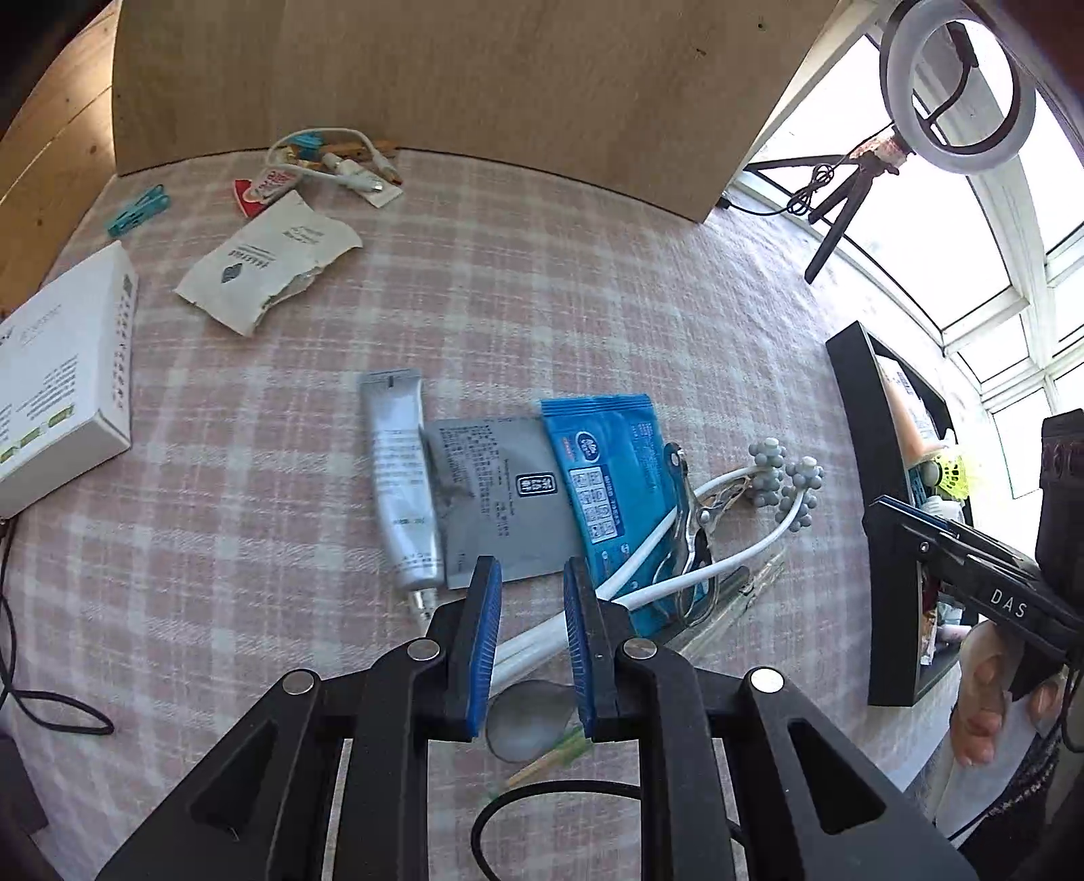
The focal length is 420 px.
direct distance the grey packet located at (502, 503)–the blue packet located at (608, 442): 6.4 centimetres
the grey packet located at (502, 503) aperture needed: 5.6 centimetres
